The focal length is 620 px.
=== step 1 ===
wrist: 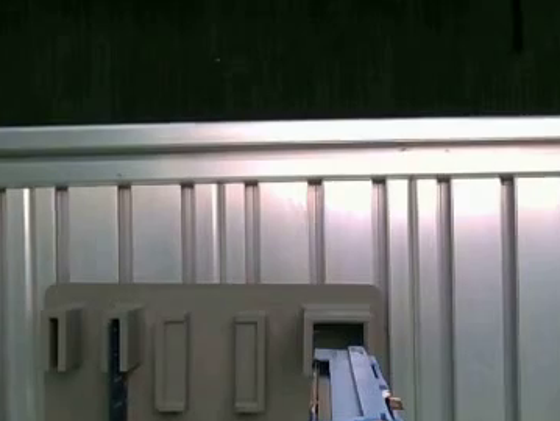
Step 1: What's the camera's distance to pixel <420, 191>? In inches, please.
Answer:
14.9
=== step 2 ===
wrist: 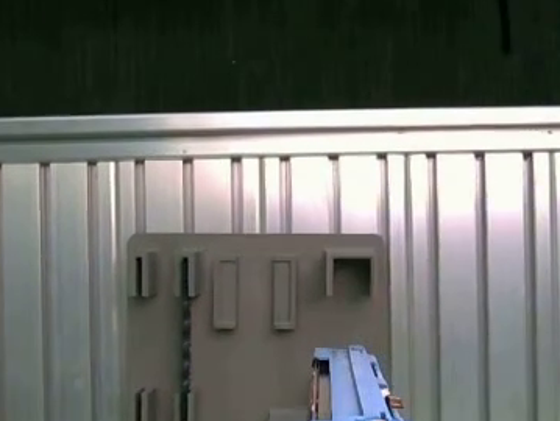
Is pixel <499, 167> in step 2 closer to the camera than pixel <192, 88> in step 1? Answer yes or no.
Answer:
yes
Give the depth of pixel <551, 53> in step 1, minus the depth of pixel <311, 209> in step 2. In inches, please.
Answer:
26.7
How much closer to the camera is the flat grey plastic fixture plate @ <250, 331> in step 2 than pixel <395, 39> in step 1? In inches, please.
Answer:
28.1
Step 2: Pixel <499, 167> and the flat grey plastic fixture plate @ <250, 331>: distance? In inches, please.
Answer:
9.5
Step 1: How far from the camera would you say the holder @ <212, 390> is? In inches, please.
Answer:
14.5
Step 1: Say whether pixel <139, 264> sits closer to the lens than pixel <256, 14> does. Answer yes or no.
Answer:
yes
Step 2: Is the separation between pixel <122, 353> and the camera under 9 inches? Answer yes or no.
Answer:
no
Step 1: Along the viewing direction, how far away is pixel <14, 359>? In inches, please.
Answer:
15.4
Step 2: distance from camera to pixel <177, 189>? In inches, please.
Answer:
20.2
